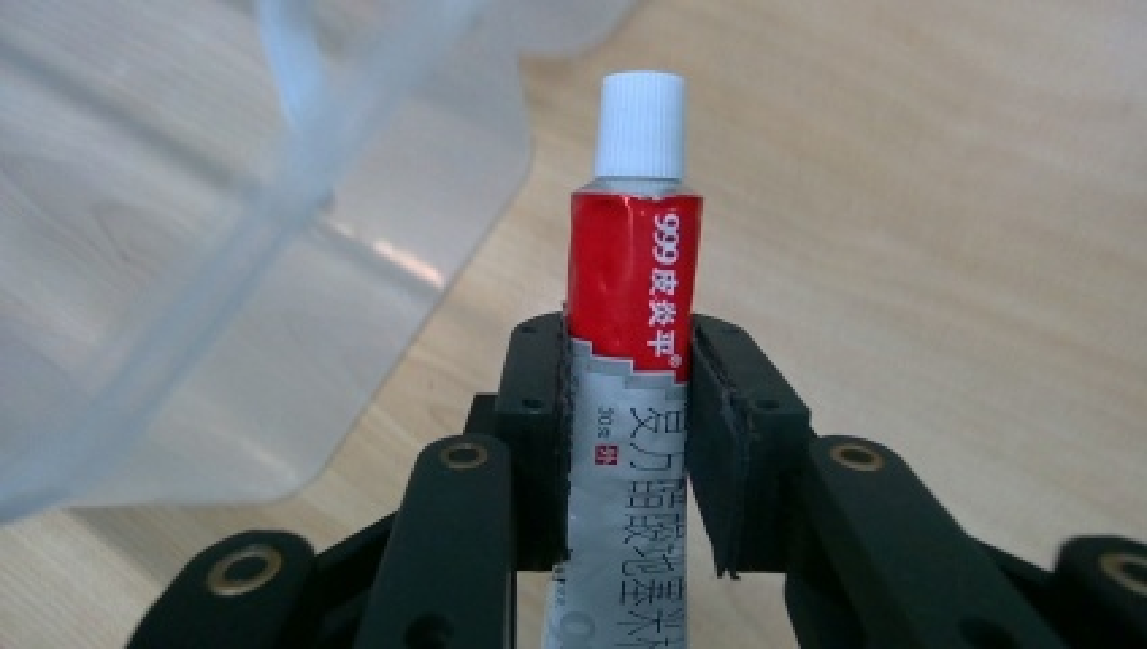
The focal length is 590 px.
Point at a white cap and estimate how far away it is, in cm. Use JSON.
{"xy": [642, 95], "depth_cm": 8.7}
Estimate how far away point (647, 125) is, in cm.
8.8
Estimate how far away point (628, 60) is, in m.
0.240
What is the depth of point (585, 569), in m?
0.092
